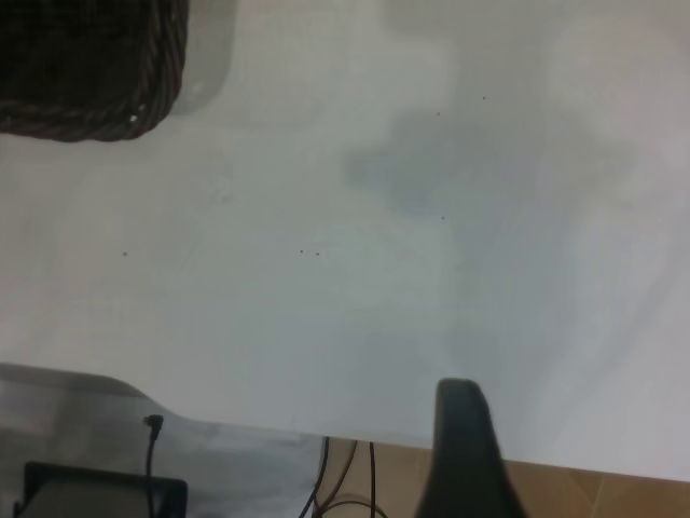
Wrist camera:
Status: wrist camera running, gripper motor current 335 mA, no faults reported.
Question: Distance of the surface at [632, 436] from the lens? Roughly is fine.
Answer: around 17 inches

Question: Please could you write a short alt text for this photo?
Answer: A pale tabletop seen from above, with a dark woven basket at one corner and cables below the table's edge.

Question: Please report the distance between the lens and the surface at [540, 327]. Roughly is fine.
Answer: around 16 inches

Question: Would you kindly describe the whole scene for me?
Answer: The camera looks down on a mostly bare, pale tabletop with soft shadows and a few small dark specks. Part of a dark woven basket sits in the top left corner. Below the table's edge there are black cables, a dark boxy object and a tan floor, and a blurry dark shape pokes in from the bottom.

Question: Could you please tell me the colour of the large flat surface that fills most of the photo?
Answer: White or pale grey

Question: How far is the dark box at [97, 491] from me, looking through this camera? Roughly is fine.
Answer: around 32 inches

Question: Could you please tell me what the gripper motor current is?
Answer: The gripper motor current is 335 mA.

